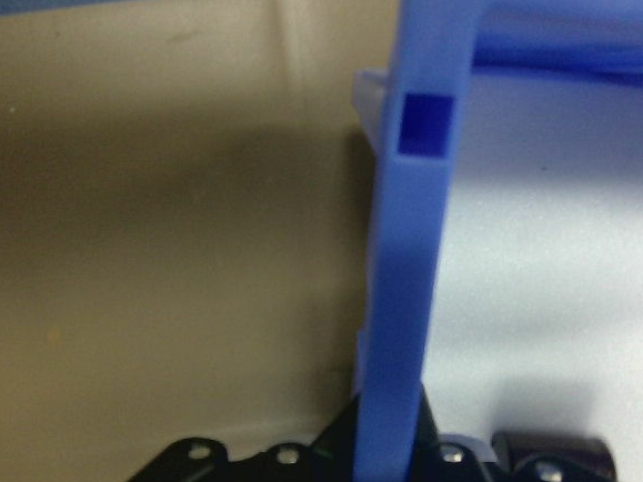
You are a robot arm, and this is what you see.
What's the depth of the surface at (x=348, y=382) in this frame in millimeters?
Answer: 298
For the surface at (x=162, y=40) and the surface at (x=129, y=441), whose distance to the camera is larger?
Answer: surface at (x=129, y=441)
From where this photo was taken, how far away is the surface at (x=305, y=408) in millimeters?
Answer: 300
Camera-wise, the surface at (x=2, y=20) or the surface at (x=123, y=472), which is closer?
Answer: surface at (x=2, y=20)
